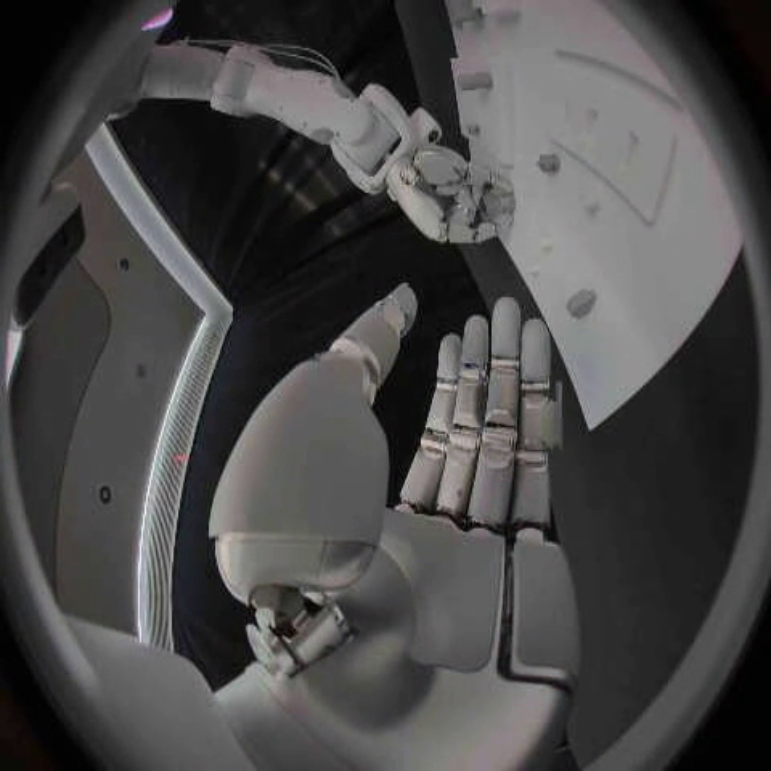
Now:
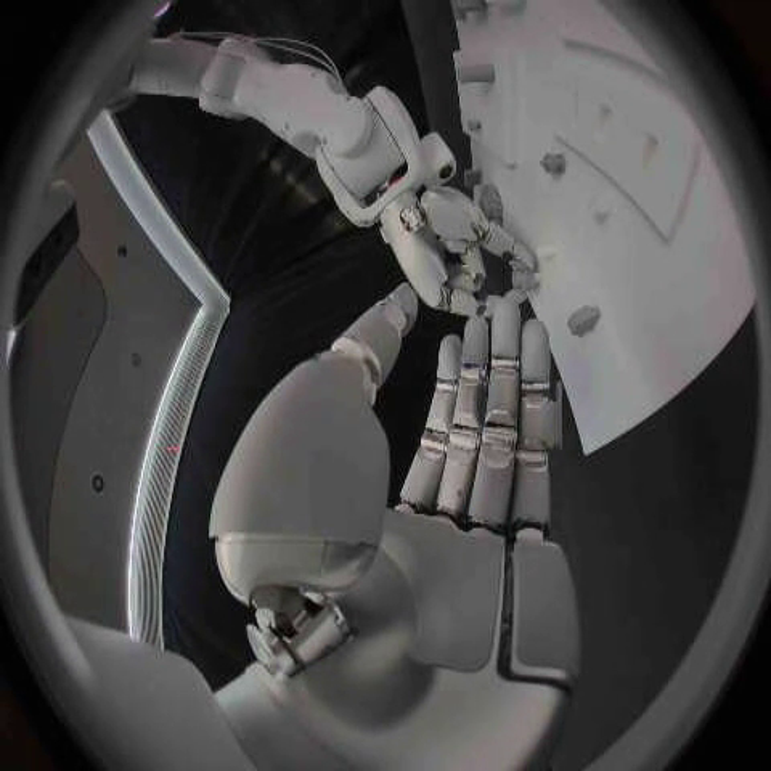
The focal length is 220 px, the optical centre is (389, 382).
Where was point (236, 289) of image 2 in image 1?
[239, 299]
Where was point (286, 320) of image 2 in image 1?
[289, 326]
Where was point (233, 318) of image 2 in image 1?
[236, 327]
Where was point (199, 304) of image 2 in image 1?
[203, 314]
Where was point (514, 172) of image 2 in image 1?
[512, 171]
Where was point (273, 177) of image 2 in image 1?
[272, 186]
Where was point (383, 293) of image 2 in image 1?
[382, 293]
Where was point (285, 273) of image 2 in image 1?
[286, 281]
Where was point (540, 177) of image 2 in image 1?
[537, 176]
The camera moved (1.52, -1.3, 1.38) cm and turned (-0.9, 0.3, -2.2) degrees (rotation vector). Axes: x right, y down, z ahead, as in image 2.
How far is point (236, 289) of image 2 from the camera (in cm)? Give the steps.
In image 1: (239, 299)
Lens distortion: too large to triangulate
Estimated depth: about 137.3 cm
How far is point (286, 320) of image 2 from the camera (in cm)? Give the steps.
In image 1: (289, 326)
Lens distortion: too large to triangulate
Estimated depth: about 116.2 cm
